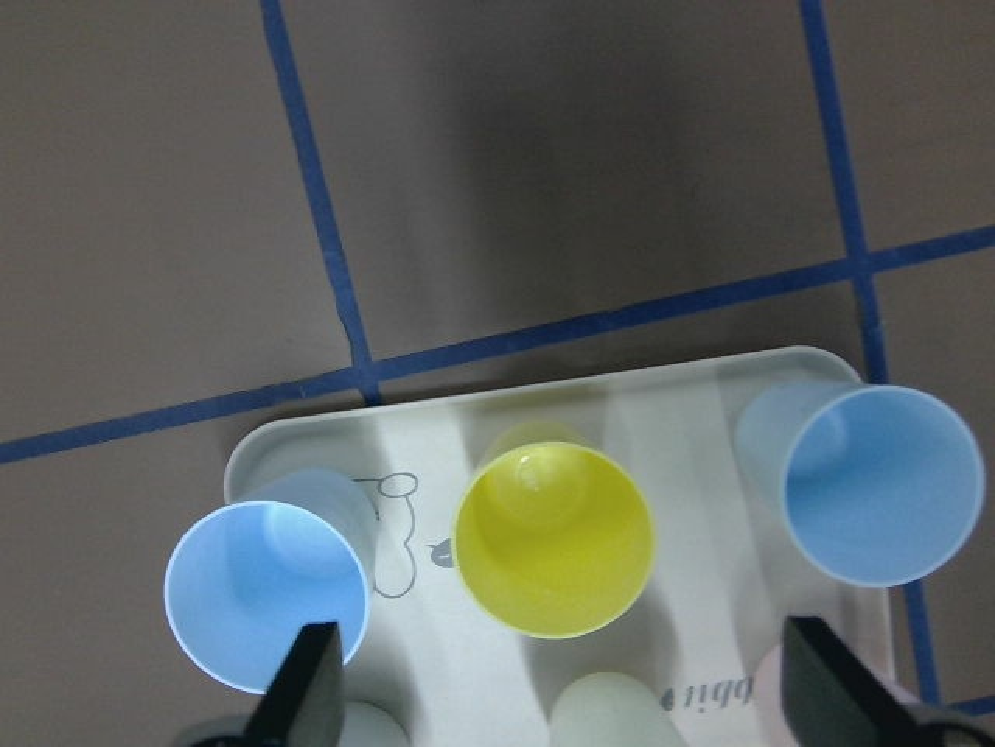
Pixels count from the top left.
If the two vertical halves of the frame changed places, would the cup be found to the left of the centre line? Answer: Yes
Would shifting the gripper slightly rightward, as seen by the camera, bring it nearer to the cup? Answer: Yes
